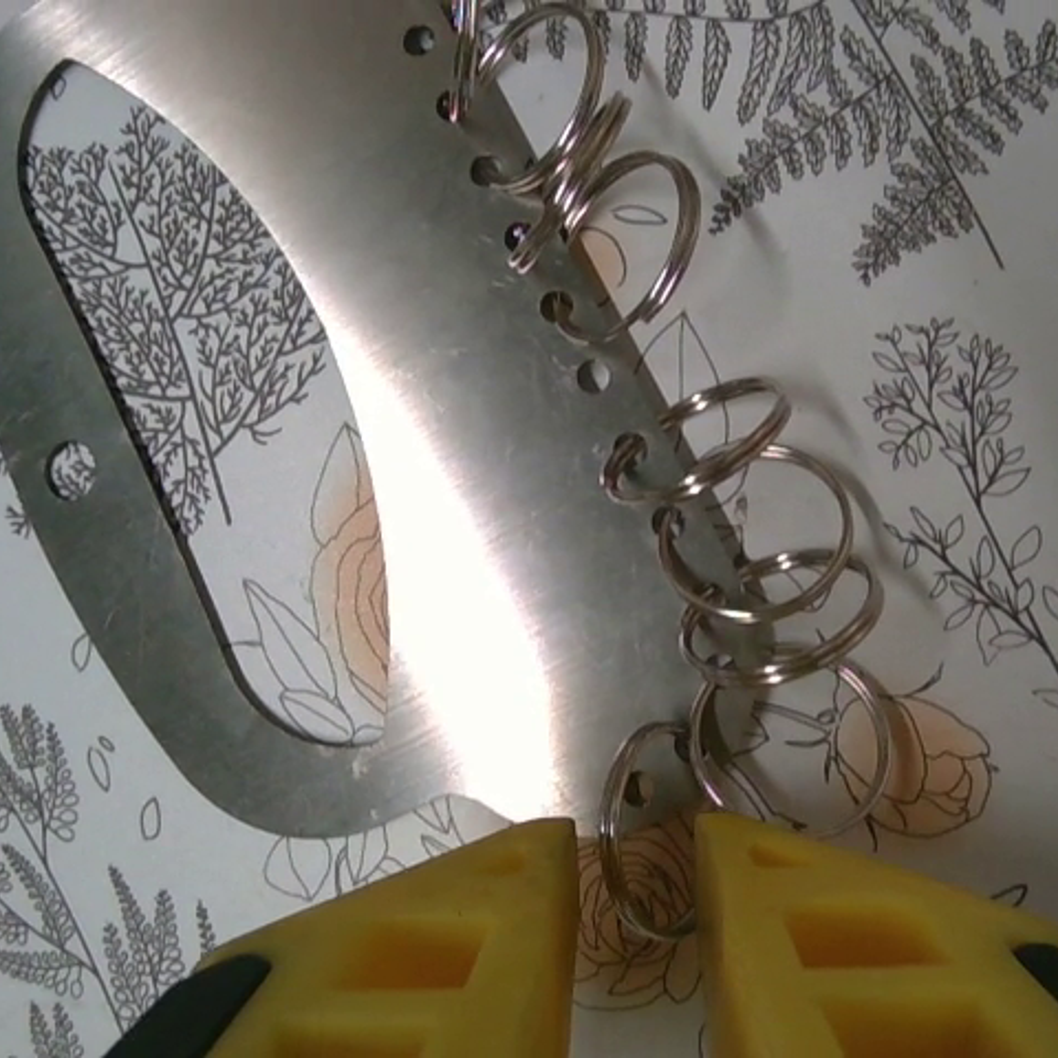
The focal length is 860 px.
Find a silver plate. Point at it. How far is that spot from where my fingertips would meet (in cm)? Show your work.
Where the fingertips would meet: at (636, 856), depth ≈ 9.3 cm
Silver plate: at (534, 607), depth ≈ 10.8 cm
Forward = object depth - fingertip depth = 10.8 - 9.3 = 1.5 cm
Right of the fingertips ≈ -1.3 cm
Down from the fingertips ≈ -2.6 cm
Straight-line distance = √(forward² + right² + down²) = √(1.5² + (-1.3)² + (-2.6)²) = 3.3 cm
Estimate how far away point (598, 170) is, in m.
0.110
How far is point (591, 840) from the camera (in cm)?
10.7
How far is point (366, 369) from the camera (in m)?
0.113
